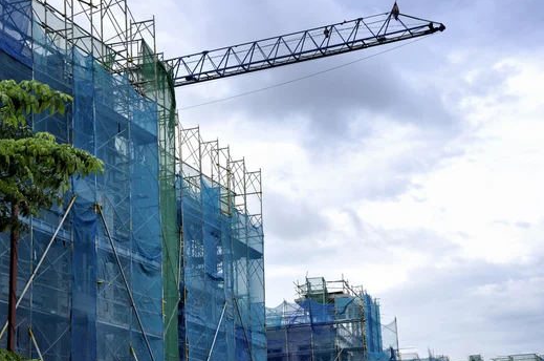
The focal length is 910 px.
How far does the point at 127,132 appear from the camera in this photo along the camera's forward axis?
30.0 metres

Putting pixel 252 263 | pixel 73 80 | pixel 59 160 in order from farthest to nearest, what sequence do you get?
pixel 252 263
pixel 73 80
pixel 59 160

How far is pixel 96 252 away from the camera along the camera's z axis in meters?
26.6

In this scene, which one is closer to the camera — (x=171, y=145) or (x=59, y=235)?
(x=59, y=235)

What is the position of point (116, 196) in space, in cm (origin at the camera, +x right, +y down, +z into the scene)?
(-489, 51, 2876)

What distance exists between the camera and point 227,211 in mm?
41071

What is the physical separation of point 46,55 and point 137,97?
4867 mm

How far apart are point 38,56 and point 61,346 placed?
8.37 meters

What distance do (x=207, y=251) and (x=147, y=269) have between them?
7817 mm

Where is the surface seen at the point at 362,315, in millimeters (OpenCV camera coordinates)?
(5130, 7666, 51773)

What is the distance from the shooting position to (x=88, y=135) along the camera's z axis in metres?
27.6

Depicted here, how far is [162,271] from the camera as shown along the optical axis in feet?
106

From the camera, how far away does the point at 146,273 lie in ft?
97.5

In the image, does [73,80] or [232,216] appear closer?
[73,80]

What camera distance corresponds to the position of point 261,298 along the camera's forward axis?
4256 centimetres

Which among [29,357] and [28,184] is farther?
[29,357]

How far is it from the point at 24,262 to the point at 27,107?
11.7 metres

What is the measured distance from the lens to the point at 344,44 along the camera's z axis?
169ft

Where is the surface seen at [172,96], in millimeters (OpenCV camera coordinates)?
(-3834, -3249, 35155)

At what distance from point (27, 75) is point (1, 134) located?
10941 millimetres

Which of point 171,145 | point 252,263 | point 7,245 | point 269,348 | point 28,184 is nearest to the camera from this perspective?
point 28,184

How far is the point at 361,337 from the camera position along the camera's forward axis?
52.9 metres

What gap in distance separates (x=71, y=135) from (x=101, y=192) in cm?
192
